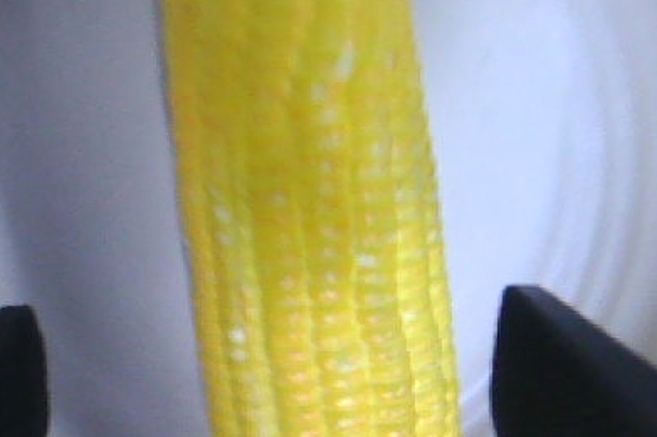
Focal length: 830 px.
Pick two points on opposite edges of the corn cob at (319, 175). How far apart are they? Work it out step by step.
True size ≈ 4.5 cm
Edges: (181, 190), (432, 163)
Apparent size = √((432 − 181)² + (190 − 163)²) = 252 px
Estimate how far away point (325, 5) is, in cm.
12.7
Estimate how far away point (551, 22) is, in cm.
18.0
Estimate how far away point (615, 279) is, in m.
0.188
